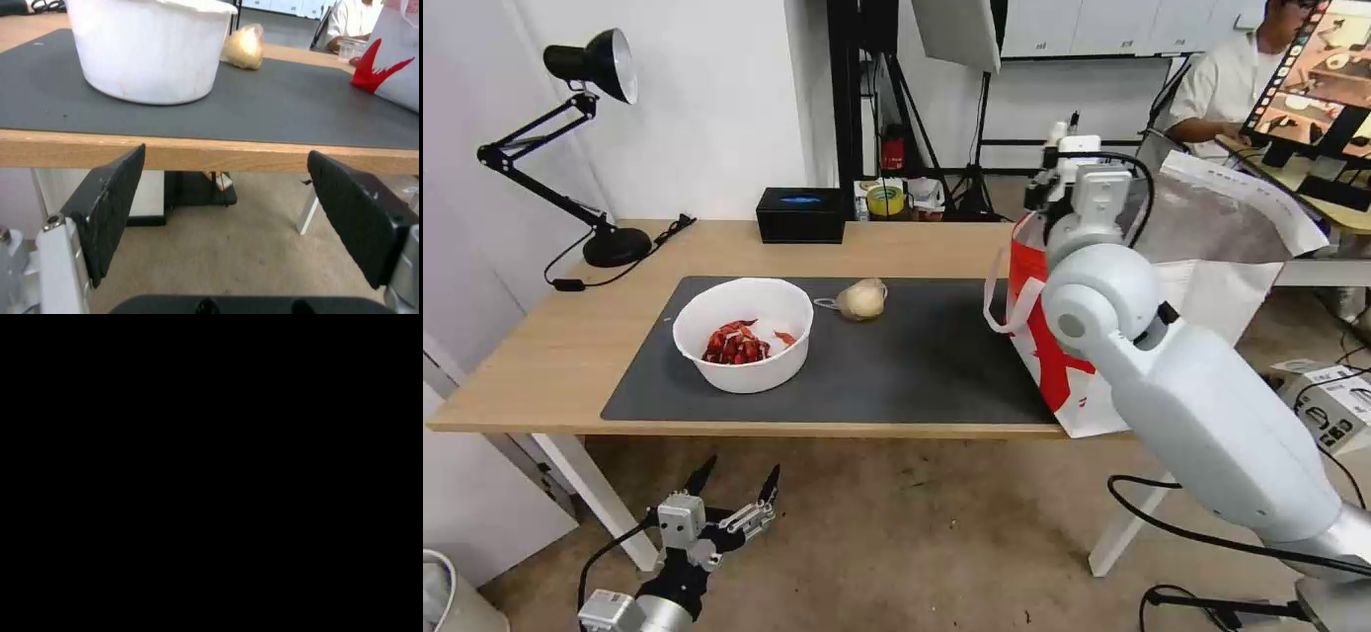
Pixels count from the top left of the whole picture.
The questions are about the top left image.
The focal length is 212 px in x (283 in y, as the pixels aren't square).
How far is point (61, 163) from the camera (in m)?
0.22
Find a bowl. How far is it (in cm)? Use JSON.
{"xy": [148, 47], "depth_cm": 23.2}
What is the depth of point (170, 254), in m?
1.04
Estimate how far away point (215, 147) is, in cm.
24.1
